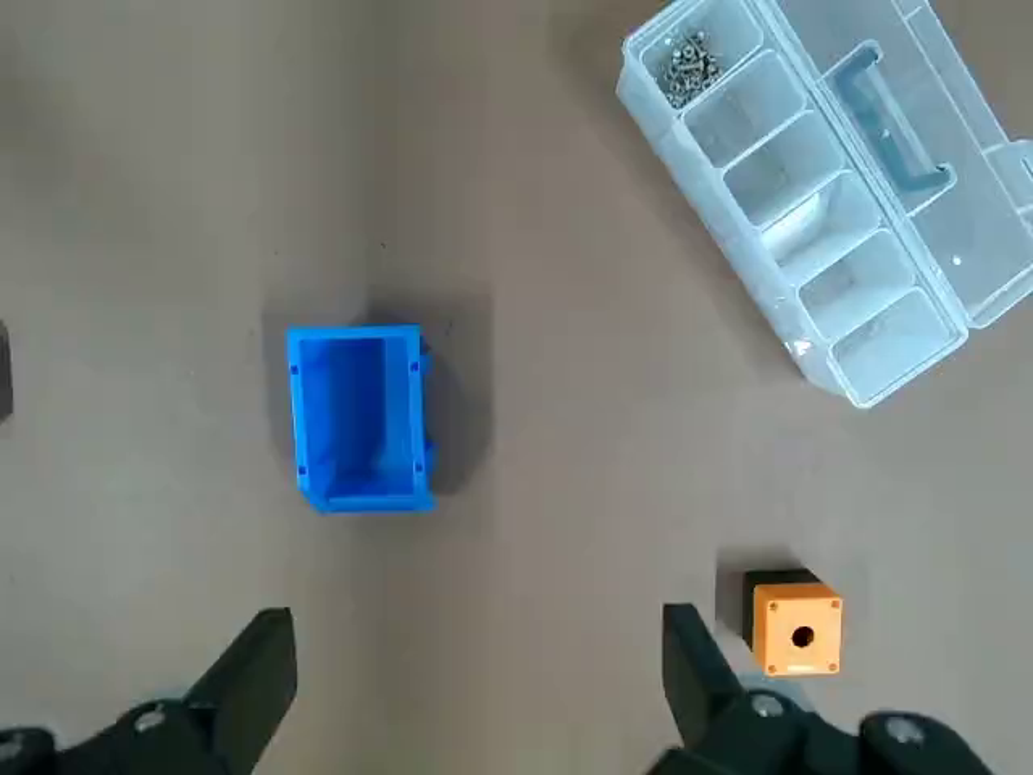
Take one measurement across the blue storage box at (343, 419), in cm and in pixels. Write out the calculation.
Real span ≈ 11.2 cm
Opposite edges: (294, 421), (424, 417)
Span in the image = √((424 - 294)² + (421 - 417)²) = 130 px
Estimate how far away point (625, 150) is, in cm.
58.0
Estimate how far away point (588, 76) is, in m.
0.571
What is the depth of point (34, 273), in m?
0.599
